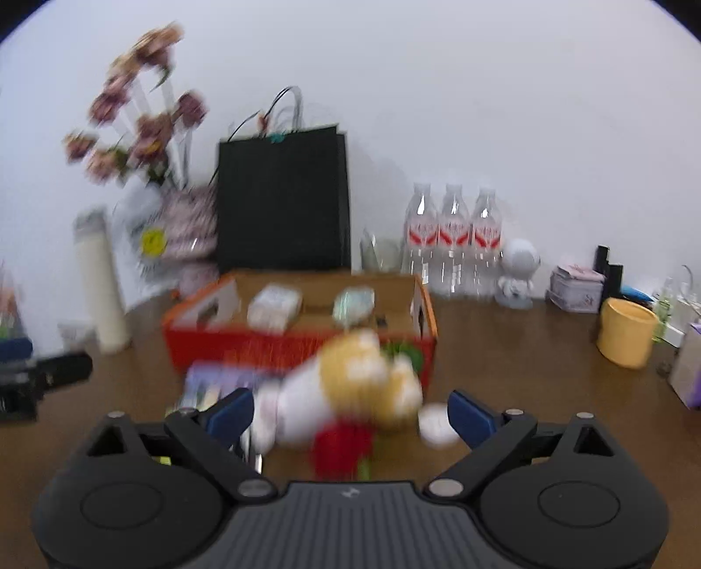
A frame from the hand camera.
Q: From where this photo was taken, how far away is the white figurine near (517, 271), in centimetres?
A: ~56.4 centimetres
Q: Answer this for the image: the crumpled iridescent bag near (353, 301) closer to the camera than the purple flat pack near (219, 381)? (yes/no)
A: No
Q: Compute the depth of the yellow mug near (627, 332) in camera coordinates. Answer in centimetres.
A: ~34.4 centimetres
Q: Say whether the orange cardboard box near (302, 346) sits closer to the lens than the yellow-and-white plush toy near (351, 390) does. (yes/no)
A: No
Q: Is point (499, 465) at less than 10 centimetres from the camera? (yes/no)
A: Yes
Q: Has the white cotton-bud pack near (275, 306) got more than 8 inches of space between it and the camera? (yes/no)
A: Yes
